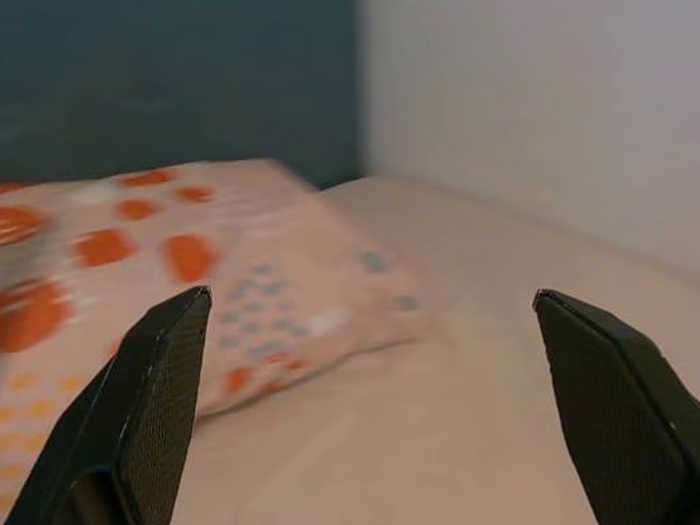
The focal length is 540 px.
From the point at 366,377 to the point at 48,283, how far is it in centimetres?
33.0

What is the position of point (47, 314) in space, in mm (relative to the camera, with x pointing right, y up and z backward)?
(-250, -43, -439)

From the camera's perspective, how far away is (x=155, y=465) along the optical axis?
0.256 feet

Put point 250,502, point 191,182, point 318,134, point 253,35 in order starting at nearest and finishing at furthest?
point 250,502
point 191,182
point 253,35
point 318,134

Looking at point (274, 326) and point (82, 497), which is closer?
point (82, 497)

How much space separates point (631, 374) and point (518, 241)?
78.1 cm

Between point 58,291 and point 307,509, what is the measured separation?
0.279m

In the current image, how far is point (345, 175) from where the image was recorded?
1.000 meters

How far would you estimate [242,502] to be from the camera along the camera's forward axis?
0.461 meters

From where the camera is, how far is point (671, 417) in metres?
0.074

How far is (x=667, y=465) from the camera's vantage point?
73 mm

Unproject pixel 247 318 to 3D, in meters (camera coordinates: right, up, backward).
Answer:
(-0.098, -0.053, -0.521)

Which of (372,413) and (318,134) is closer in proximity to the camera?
(372,413)

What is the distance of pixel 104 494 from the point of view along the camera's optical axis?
0.221 feet

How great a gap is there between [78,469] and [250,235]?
1.685 ft

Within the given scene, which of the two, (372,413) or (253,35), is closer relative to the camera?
(372,413)

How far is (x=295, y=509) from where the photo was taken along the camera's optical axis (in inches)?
17.89

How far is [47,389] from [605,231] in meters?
0.755

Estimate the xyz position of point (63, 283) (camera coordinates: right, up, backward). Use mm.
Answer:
(-250, -19, -463)

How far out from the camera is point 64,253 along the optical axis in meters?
0.489

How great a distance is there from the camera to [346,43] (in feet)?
2.977

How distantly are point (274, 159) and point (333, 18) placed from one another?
0.828 feet

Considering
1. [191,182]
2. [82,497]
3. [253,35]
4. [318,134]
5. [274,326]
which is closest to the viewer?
[82,497]
